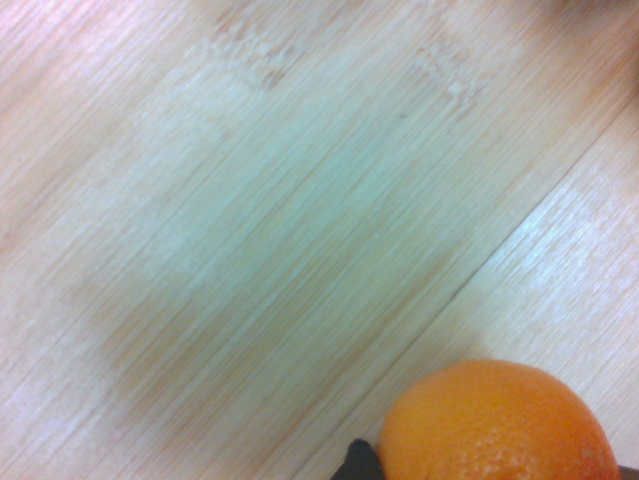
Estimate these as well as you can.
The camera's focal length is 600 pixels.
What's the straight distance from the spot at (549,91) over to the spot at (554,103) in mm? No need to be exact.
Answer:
3 millimetres
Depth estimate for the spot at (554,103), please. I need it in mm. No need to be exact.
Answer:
132 millimetres
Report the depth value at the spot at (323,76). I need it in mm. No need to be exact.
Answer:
122 millimetres
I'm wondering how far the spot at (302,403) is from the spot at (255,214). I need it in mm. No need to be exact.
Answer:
41 millimetres
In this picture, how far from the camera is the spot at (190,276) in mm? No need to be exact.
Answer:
120 millimetres
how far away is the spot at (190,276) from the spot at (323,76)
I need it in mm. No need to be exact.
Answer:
48 millimetres
